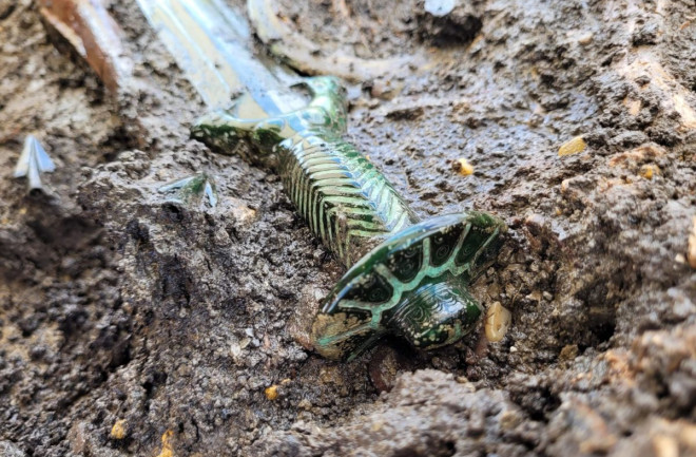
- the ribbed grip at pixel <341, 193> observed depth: 0.20 metres
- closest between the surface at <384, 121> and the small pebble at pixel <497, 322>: The small pebble at pixel <497, 322>
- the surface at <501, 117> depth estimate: 0.23 metres
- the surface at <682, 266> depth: 0.15 metres
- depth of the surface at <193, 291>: 0.21 metres
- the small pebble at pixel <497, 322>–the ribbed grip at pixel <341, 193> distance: 0.05 metres
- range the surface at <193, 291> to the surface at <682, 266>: 0.12 metres
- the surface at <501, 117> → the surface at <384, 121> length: 0.04 metres
